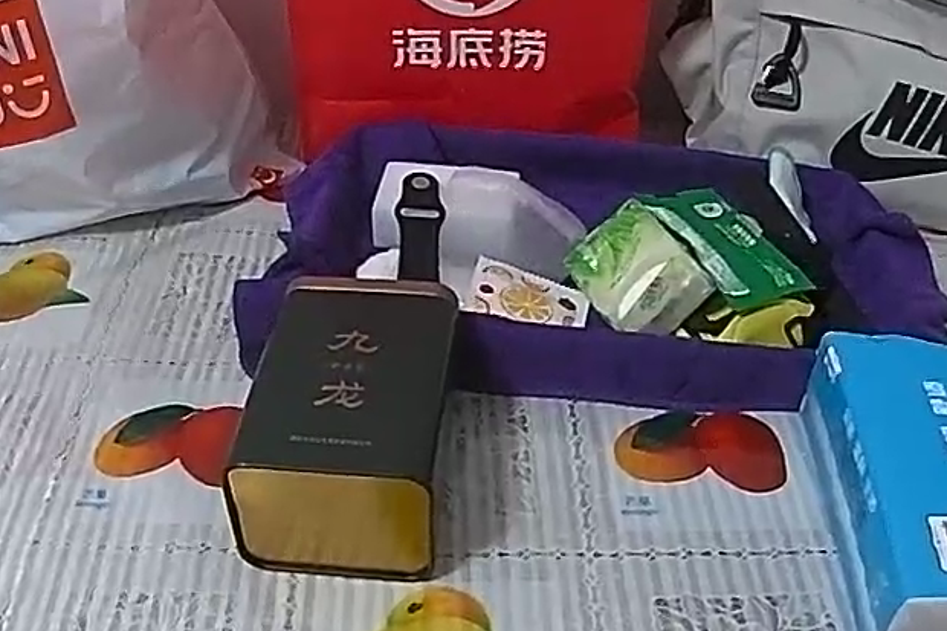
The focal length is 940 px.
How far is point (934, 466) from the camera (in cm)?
35.4
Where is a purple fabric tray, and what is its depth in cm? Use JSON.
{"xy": [894, 281], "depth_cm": 49.4}
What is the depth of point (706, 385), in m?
0.45
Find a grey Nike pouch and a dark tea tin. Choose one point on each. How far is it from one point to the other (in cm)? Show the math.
Grey Nike pouch: at (911, 90), depth ~ 54.8 cm
Dark tea tin: at (344, 434), depth ~ 35.0 cm
Difference in the image plane ~ 41.0 cm
Depth difference = 54.8 - 35.0 = 19.8 cm
Straight-line distance = sqrt(difference in the image plane**2 + depth difference**2) = sqrt(41.0**2 + 19.8**2) = 45.5 cm
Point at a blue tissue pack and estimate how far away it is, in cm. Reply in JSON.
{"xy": [944, 497], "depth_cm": 34.2}
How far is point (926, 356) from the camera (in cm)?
40.2
